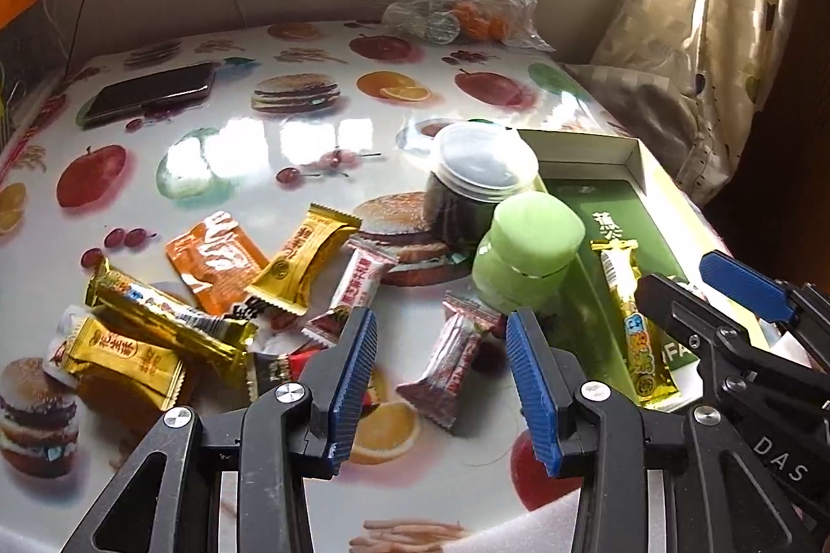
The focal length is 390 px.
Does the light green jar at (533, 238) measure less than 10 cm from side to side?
Yep.
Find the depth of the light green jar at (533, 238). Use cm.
Roughly 19.8 cm.
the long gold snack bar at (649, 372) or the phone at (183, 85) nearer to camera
The long gold snack bar.
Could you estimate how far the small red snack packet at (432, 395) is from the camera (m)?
Roughly 0.183 m.
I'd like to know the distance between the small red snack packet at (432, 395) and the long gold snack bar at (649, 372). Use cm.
Roughly 13.2 cm.
